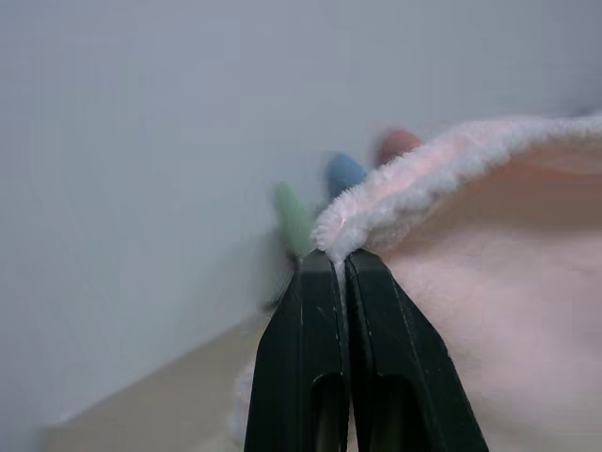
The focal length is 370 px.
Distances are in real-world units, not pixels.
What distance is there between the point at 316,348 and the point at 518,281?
8.4cm

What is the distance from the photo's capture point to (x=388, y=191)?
95 mm

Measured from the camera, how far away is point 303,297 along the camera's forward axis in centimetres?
7.2

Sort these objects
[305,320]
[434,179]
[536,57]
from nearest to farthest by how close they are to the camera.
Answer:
1. [305,320]
2. [434,179]
3. [536,57]

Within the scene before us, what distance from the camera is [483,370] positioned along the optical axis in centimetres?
10.3

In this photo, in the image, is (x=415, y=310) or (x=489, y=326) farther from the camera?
(x=489, y=326)

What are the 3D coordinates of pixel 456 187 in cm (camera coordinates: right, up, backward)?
(3.8, 1.0, -9.0)

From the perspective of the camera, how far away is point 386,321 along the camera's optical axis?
6.7 centimetres

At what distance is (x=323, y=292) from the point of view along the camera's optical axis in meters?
0.073

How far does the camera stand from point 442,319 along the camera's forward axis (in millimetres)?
103

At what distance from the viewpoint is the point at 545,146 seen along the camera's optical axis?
0.094 meters

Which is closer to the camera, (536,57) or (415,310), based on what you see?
(415,310)

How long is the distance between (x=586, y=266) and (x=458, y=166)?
0.064 m

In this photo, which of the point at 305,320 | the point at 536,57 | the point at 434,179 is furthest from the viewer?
the point at 536,57

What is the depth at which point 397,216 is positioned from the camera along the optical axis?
92mm

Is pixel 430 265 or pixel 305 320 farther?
pixel 430 265

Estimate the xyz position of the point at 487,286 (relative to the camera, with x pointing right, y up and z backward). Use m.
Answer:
(0.057, -0.018, -0.112)

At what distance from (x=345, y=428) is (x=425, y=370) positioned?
0.059 ft

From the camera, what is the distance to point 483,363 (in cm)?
10.4

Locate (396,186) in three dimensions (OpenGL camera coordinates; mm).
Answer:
(24, 10, -95)

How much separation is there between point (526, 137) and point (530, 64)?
3.197 feet

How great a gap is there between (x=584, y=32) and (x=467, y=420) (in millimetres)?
1149

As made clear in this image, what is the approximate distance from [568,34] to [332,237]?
1.093m
